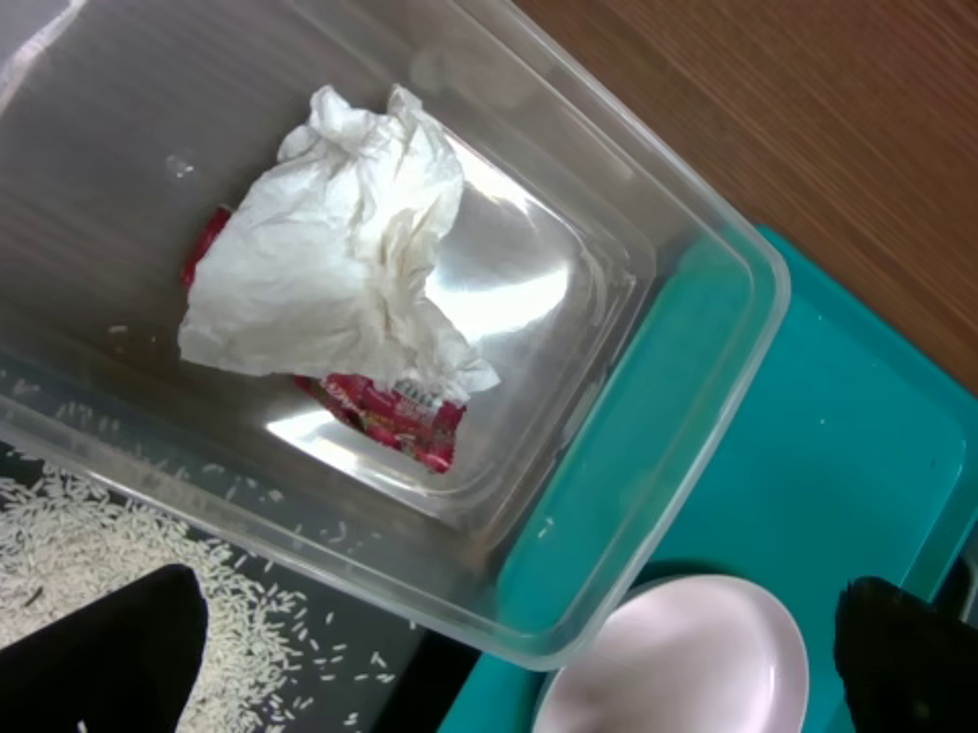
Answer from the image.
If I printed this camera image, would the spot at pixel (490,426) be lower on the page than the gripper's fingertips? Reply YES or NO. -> NO.
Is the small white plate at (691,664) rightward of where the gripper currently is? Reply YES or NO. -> YES
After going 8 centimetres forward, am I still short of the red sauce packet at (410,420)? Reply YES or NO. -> YES
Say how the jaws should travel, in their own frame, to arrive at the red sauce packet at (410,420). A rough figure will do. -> You'd move 5 centimetres left, 7 centimetres down and 17 centimetres forward.
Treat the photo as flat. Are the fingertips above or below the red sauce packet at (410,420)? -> The fingertips appear below the red sauce packet at (410,420) in the photo.
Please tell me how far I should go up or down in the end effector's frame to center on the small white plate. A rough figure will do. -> The small white plate is 27 centimetres down.
